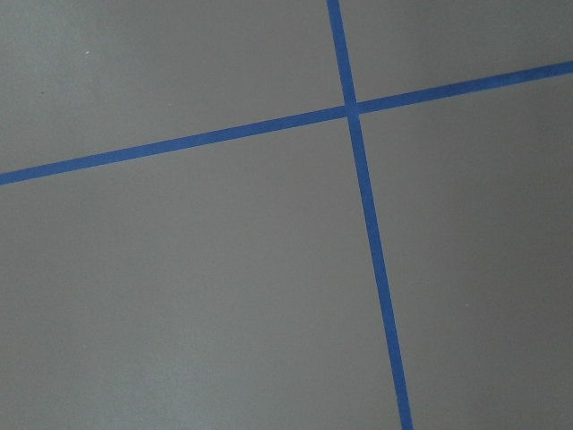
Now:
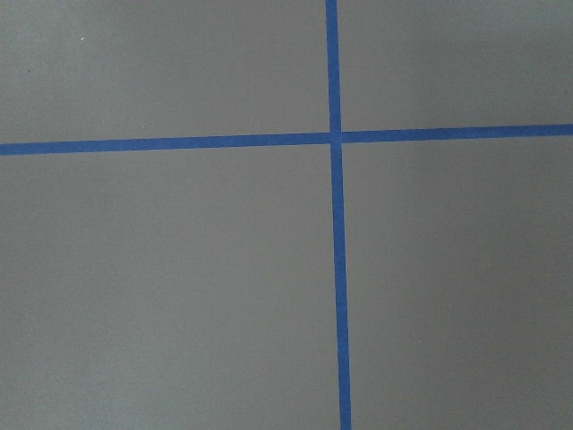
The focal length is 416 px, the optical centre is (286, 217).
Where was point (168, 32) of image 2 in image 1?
[169, 31]
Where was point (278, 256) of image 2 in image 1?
[311, 238]
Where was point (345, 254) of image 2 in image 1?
[377, 227]
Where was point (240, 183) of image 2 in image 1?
[262, 171]
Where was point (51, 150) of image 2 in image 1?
[76, 167]
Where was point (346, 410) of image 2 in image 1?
[400, 381]
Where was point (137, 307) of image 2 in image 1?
[181, 306]
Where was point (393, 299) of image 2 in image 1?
[433, 265]
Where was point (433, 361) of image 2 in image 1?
[483, 322]
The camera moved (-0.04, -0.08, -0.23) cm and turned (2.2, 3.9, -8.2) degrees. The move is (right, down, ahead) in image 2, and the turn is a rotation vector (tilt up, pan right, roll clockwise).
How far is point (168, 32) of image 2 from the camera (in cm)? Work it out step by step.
Same point in image 1: (169, 31)
Lens distortion: small
Corrected for the turn = (169, 31) rotated by (-2.2, -3.9, 8.2) degrees = (167, 30)
Disparity in y = 30 - 32 = -2 px, too small to triangulate
Estimated depth ≈ 36.3 cm
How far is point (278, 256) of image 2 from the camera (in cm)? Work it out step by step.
Same point in image 1: (311, 238)
Lens distortion: small
Corrected for the turn = (311, 238) rotated by (-2.2, -3.9, 8.2) degrees = (278, 255)
Disparity in y = 255 - 256 = -1 px, too small to triangulate
Estimated depth ≈ 36.8 cm
